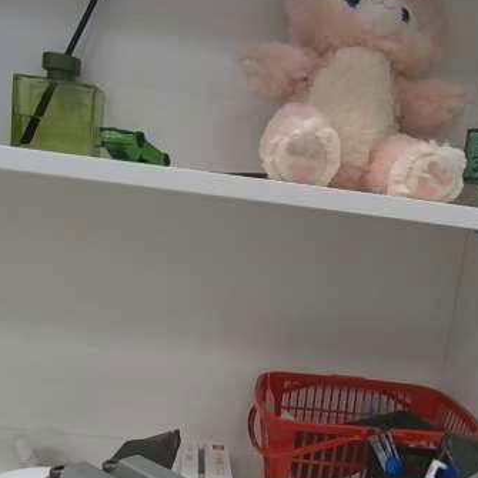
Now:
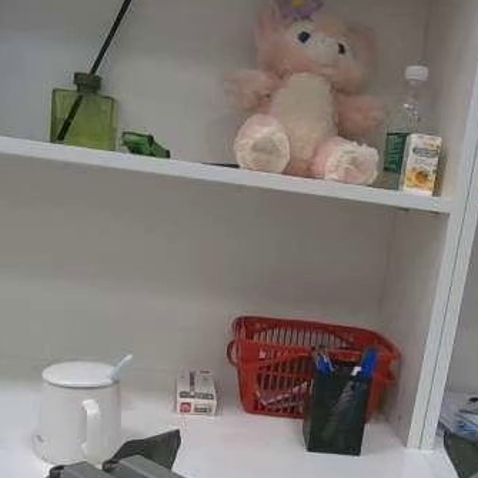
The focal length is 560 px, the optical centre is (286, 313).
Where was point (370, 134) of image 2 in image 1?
[444, 131]
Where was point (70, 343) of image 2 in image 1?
[44, 407]
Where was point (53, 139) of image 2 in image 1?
[15, 141]
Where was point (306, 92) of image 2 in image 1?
[357, 73]
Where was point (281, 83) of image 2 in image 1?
[323, 62]
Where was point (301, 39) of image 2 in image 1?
[351, 1]
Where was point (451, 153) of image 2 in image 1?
out of view
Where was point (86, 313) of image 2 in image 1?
[64, 368]
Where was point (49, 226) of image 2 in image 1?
[14, 256]
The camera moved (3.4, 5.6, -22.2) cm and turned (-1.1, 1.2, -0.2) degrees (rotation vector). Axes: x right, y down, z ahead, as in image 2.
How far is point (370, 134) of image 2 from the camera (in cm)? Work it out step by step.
In image 1: (444, 131)
Lens distortion: small
Corrected for the turn = (444, 131) rotated by (1.1, -1.2, 0.2) degrees = (433, 121)
Shift in x = 433 − 370 = 63 px
Pixels from centre = 433 − 286 = 147 px
Depth = (focal length × move right − pixels from centre × move ahead) ÷ shift = (560 × 3.4 − 147 × (-22.2)) ÷ 63 = (1904 − (-3263.4)) ÷ 63 = 5167.4 ÷ 63 = 82.0 cm
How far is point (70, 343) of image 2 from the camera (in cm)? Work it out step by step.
In image 1: (44, 407)
Lens distortion: small
Corrected for the turn = (44, 407) rotated by (1.1, -1.2, 0.2) degrees = (30, 396)
Shift in y = 396 − 343 = 53 px
Pixels from centre = 396 − 313 = 83 px
Depth = (focal length × move down − pixels from centre × move ahead) ÷ shift = (560 × 5.6 − 83 × (-22.2)) ÷ 53 = (3136 − (-1842.6)) ÷ 53 = 4978.6 ÷ 53 = 93.9 cm
